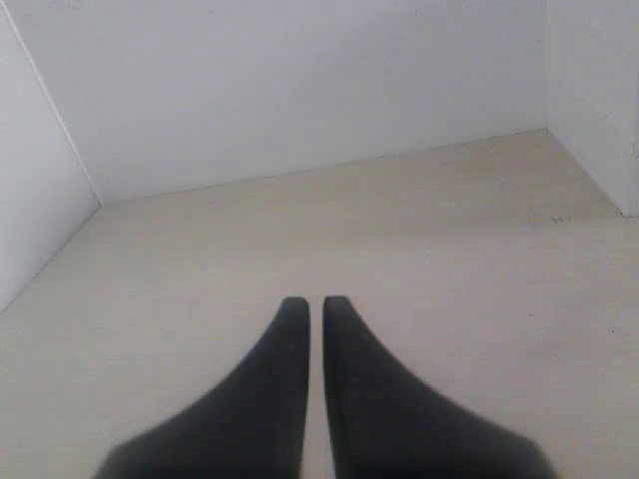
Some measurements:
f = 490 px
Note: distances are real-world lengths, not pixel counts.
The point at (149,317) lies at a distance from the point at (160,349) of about 5.2 centimetres.
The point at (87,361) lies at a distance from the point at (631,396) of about 41.0 centimetres.
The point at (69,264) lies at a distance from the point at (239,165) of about 24.2 centimetres.
